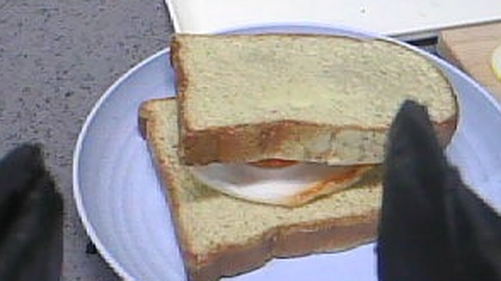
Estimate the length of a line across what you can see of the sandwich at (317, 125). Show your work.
True span ≈ 15.5 cm
Edge pixels: (157, 170), (453, 89)
Apparent span = √((453 - 157)² + (170 - 89)²) = 307 px
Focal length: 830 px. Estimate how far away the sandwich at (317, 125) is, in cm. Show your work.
Distance = focal length · true span / apparent span = 830 · 15.5 / 307 = 41.9 cm
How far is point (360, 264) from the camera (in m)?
0.390
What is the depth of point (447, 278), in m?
0.095
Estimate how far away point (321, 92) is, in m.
0.413
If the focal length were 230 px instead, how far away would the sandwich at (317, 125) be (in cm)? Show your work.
Distance = focal length · true span / apparent span = 230 · 15.5 / 307 = 11.6 cm
